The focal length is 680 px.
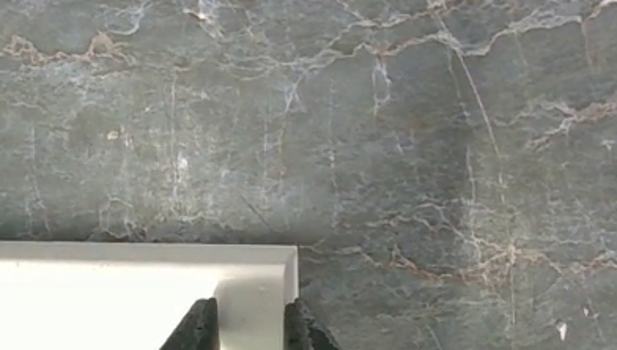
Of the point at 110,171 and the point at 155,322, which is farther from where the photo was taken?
the point at 110,171

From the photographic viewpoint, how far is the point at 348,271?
6.69 inches

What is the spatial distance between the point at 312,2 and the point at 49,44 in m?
0.069

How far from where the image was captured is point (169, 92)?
6.76 inches

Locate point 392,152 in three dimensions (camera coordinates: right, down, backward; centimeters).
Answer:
(2.0, -0.5, -16.5)

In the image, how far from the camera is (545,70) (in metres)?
0.158

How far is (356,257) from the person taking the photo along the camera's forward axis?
0.169 metres

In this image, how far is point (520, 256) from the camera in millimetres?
163

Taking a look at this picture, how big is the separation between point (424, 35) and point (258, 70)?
0.130ft

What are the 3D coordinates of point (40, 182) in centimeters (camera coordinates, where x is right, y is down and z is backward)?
(-7.3, 0.2, -18.0)

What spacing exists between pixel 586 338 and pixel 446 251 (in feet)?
0.127

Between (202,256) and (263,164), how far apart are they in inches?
1.12

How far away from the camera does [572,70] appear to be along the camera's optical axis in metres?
0.157

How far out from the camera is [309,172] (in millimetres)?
169

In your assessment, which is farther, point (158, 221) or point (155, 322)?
point (158, 221)

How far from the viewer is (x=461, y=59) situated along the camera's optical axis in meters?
0.160

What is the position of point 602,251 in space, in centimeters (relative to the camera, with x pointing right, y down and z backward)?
(6.7, 1.8, -16.1)

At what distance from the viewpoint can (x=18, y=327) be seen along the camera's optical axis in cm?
15.8

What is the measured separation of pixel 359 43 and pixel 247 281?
6.1 centimetres

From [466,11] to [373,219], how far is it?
0.052 meters

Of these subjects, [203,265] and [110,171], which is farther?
[110,171]
